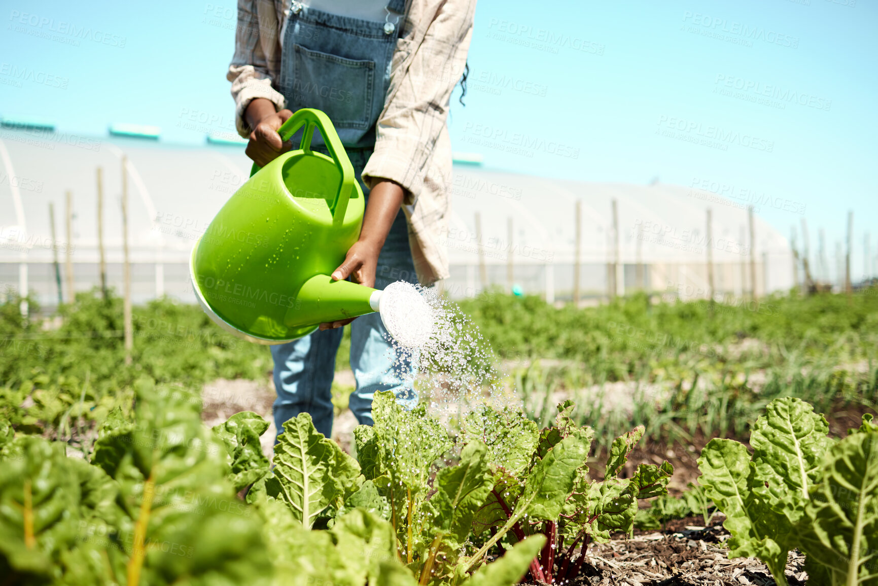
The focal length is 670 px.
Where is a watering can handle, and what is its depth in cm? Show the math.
Position in the image: (331, 145)
Edge pixels: (296, 111), (347, 208)
Size in the image = sqrt((347 - 296)^2 + (208 - 111)^2) = 110 px
Actual size: about 16.7 cm
Distance = focal length * actual size / size in the image = 670 * 16.7 / 110 = 101.7 cm
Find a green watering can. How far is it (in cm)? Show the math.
Position in the image: (284, 243)
Edge pixels: (246, 338), (332, 126)
Size in the image = sqrt((332 - 246)^2 + (338 - 126)^2) = 229 px
Actual size: about 35.4 cm
Distance = focal length * actual size / size in the image = 670 * 35.4 / 229 = 103.6 cm
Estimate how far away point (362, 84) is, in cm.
124.1
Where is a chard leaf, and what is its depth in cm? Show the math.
Position in the image: (403, 463)
Edge pixels: (389, 391), (414, 559)
Size in the image = sqrt((414 - 389)^2 + (559 - 391)^2) = 170 px
Actual size: about 20.6 cm
Distance = focal length * actual size / size in the image = 670 * 20.6 / 170 = 81.2 cm
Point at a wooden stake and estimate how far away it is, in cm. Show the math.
Position in the image: (126, 262)
Edge pixels: (124, 157), (129, 364)
Size in the image = sqrt((129 - 124)^2 + (364 - 157)^2) = 207 px
Actual size: about 119.3 cm
Distance = focal length * actual size / size in the image = 670 * 119.3 / 207 = 386.1 cm
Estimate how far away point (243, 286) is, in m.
1.048
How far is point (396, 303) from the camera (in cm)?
88.2
